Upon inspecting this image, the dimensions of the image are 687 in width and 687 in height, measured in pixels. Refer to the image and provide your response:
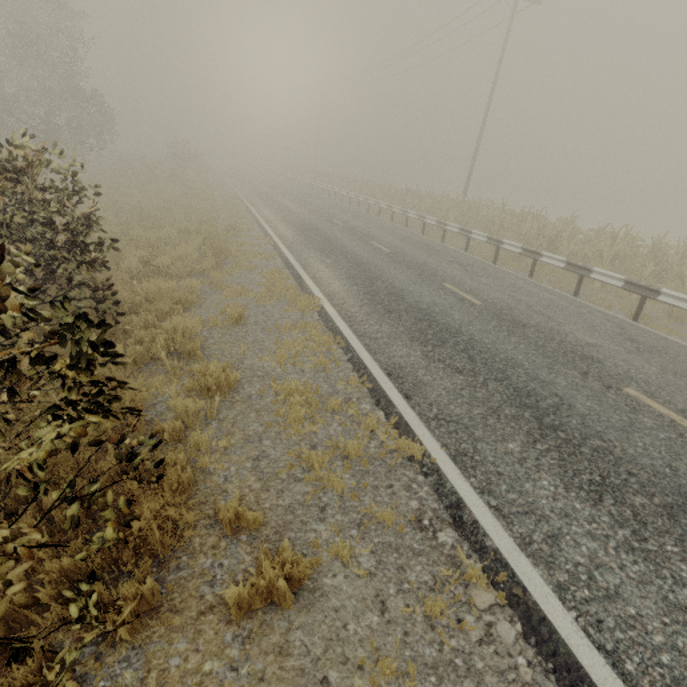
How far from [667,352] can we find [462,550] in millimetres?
7258

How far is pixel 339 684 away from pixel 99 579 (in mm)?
1999

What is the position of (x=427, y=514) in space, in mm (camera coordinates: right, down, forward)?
(822, 1687, 4105)

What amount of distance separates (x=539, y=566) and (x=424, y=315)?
6.14m

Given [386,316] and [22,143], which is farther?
[386,316]

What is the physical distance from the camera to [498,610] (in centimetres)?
321

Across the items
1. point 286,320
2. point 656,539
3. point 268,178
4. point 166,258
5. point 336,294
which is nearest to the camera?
point 656,539

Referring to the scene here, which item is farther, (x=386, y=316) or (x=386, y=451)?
(x=386, y=316)

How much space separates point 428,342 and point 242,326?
11.7ft

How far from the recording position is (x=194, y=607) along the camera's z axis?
3029mm

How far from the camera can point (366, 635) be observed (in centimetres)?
296

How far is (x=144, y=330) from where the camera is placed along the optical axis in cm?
737

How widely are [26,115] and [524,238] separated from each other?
2676 cm

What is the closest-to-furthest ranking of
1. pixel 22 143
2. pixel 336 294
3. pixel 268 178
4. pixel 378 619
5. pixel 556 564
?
pixel 378 619
pixel 556 564
pixel 22 143
pixel 336 294
pixel 268 178

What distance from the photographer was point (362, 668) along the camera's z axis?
2.74 meters

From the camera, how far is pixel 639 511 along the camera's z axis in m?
4.10

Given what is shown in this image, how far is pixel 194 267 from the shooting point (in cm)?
1148

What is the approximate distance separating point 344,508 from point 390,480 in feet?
2.22

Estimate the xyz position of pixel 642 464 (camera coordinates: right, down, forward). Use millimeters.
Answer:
(3365, 1381, 4784)

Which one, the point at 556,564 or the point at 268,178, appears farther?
the point at 268,178

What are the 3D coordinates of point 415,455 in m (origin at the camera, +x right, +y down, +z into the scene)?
(0.81, 1.29, 4.79)

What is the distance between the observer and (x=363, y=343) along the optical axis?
25.0ft
